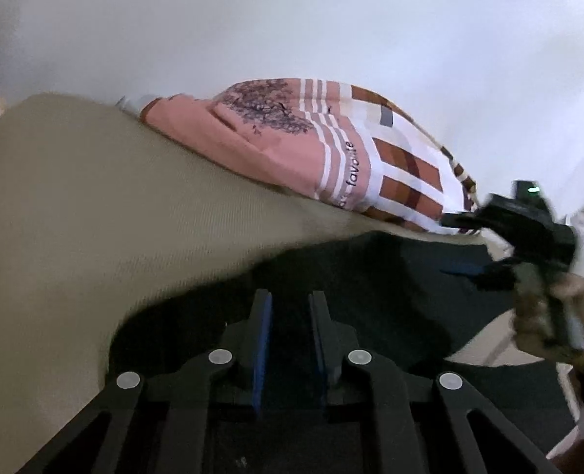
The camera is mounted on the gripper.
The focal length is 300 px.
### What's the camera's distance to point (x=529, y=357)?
0.421m

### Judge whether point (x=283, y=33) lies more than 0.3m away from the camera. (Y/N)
Y

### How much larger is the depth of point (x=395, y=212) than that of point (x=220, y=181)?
0.086m

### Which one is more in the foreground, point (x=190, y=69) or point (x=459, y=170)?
point (x=190, y=69)

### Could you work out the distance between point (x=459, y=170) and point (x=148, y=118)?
0.711m

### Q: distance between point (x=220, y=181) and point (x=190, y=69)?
0.259m

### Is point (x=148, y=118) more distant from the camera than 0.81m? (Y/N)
N

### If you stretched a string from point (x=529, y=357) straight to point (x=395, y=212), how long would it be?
0.413m

